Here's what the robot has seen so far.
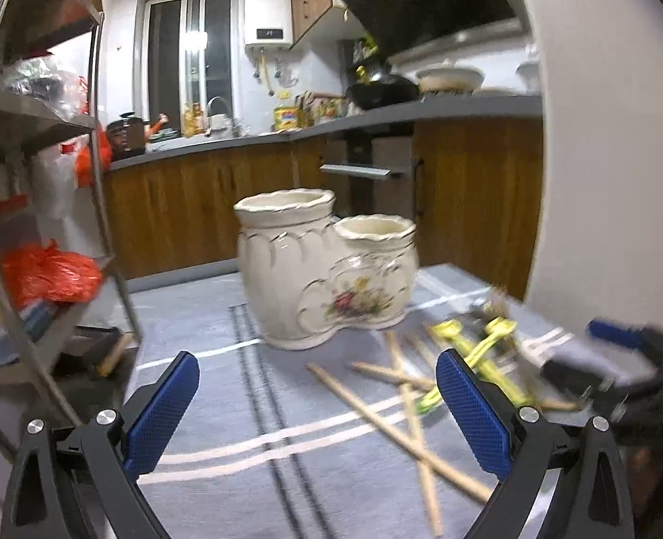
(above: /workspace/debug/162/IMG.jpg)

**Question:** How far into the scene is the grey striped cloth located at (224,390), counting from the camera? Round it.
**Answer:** 21 centimeters

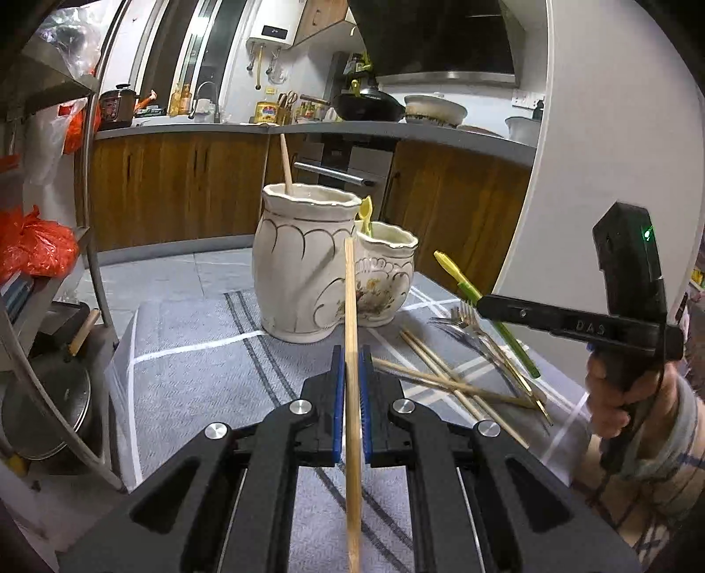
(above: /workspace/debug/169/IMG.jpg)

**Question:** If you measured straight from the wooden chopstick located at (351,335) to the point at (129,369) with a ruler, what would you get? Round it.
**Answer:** 19 centimeters

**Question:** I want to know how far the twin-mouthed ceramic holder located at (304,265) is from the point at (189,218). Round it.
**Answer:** 151 centimeters

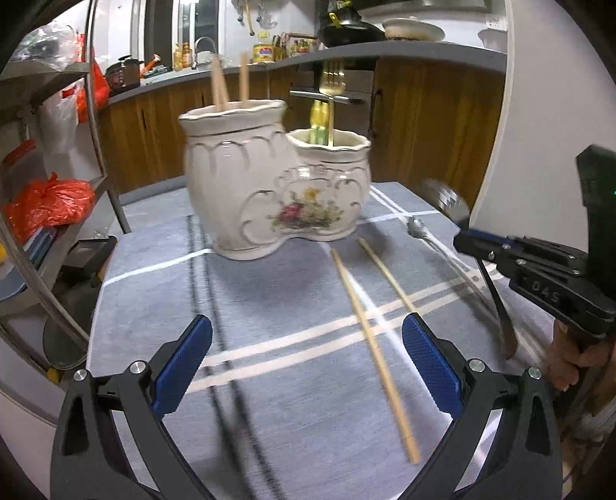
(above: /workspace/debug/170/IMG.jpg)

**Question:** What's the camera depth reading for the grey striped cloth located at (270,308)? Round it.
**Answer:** 18 centimeters

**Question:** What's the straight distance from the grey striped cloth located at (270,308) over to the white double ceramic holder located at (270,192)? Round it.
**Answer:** 9 centimeters

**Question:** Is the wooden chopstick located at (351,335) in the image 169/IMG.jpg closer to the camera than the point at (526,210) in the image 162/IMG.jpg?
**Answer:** Yes

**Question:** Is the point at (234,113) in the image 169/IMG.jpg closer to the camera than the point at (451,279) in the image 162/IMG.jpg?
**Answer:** No

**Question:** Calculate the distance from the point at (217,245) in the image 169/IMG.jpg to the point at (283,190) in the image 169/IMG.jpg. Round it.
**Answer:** 152 centimeters

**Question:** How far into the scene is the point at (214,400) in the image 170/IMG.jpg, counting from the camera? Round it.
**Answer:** 12 centimeters

